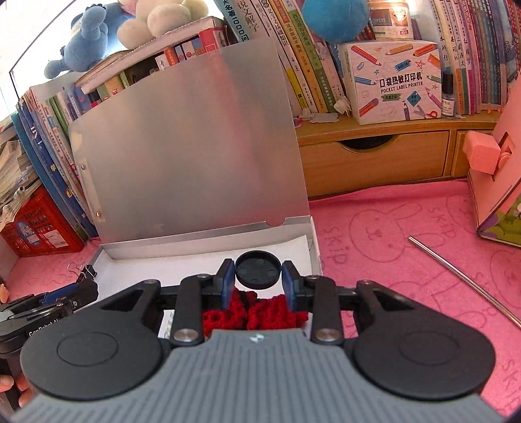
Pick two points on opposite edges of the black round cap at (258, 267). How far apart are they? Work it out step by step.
Physical size ≈ 2.2 cm
Edges: (258, 250), (258, 290)
Size in the image = 290 - 250 = 40 px
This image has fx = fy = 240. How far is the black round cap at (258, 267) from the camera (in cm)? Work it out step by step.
Depth = focal length × physical size / size in the image = 240 × 2.2 / 40 = 13.2 cm
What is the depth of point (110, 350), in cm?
4.3
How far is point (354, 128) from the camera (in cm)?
25.0
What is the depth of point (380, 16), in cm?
18.0
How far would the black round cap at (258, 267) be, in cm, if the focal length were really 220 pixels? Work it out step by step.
Depth = focal length × physical size / size in the image = 220 × 2.2 / 40 = 12.1 cm
